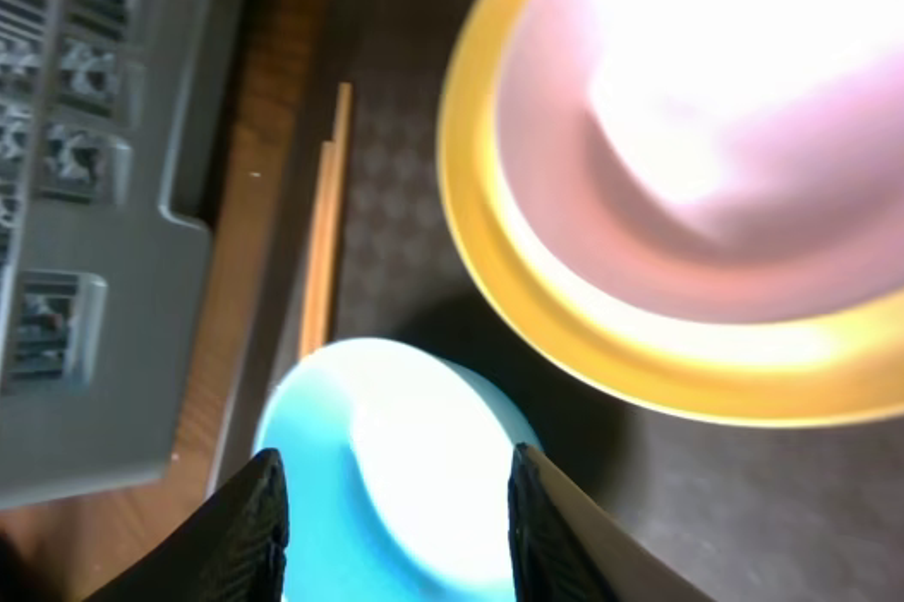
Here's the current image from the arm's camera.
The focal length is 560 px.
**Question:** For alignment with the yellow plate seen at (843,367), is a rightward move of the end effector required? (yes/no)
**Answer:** Yes

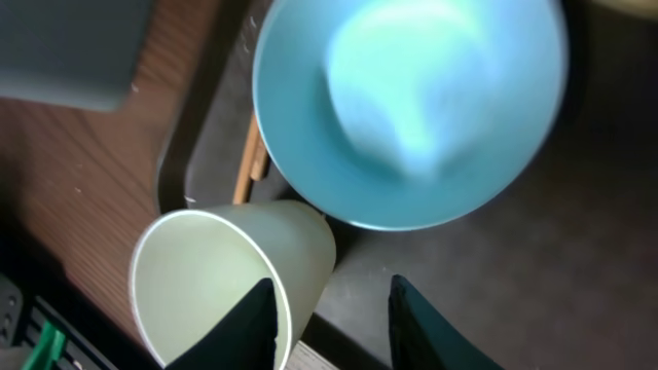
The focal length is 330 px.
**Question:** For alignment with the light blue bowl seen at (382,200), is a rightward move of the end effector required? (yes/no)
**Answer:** Yes

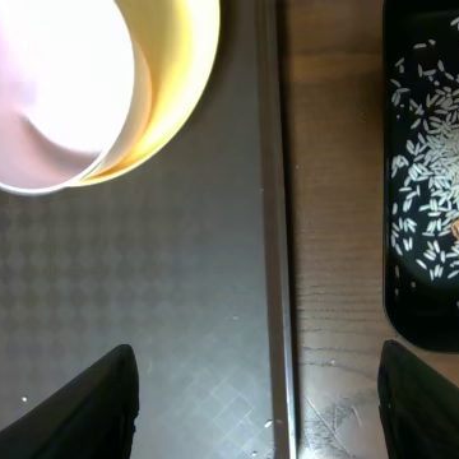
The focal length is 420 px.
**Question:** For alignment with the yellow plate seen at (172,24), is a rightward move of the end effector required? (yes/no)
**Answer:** No

